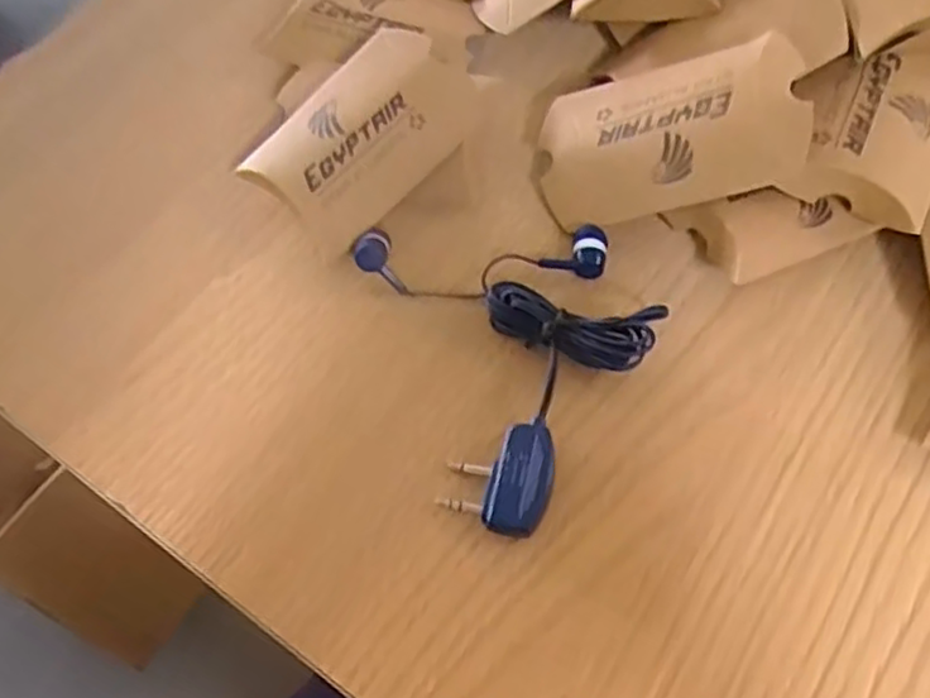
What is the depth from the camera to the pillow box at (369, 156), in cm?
31.0
